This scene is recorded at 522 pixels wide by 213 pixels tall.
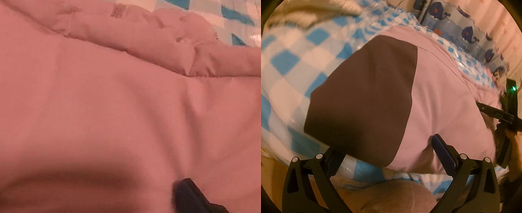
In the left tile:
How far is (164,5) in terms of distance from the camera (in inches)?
13.65

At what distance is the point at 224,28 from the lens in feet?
1.00

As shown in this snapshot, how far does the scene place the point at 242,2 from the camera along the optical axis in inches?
14.48

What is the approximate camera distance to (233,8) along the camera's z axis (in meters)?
0.35

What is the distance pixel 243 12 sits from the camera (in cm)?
34.6

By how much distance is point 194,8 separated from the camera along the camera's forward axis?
0.34 meters

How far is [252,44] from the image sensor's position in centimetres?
28.8

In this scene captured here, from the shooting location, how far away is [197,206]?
0.10 m
